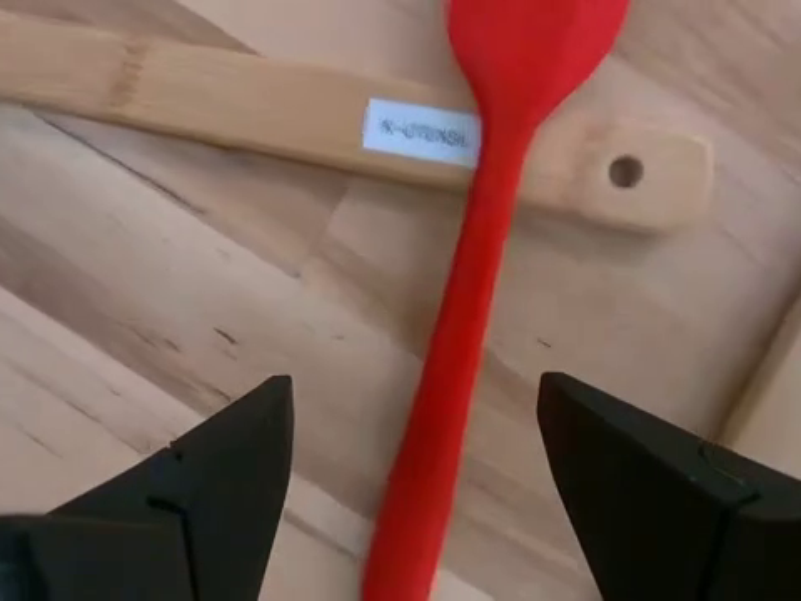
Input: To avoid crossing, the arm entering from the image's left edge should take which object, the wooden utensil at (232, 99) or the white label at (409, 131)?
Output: the wooden utensil
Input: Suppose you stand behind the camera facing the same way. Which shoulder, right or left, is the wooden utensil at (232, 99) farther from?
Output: right
